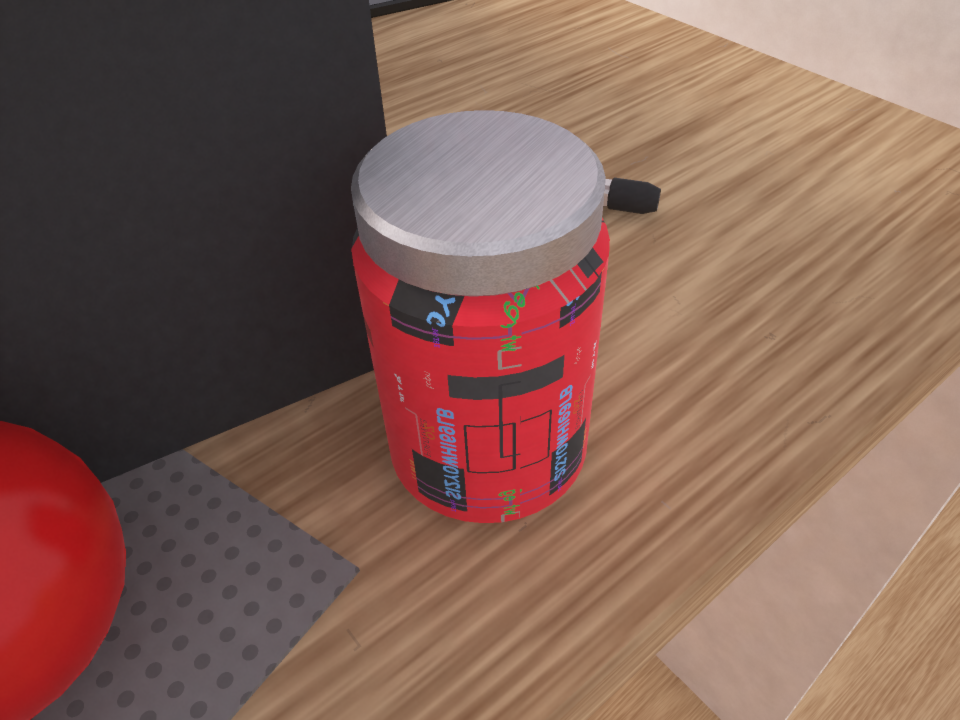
[INFO] camera-to-jar at pixel x=483, y=306 distance: 17 centimeters
[INFO] the plug at pixel x=631, y=196 range from camera: 34 centimeters
[INFO] depth separation pixel x=37, y=378 to pixel x=387, y=101: 21 centimeters
[INFO] direct distance the jar at pixel x=483, y=306–the plug at pixel x=631, y=196: 19 centimeters
[INFO] viewer distance to pixel x=282, y=98: 20 centimeters
[INFO] pixel x=75, y=666 camera distance: 18 centimeters
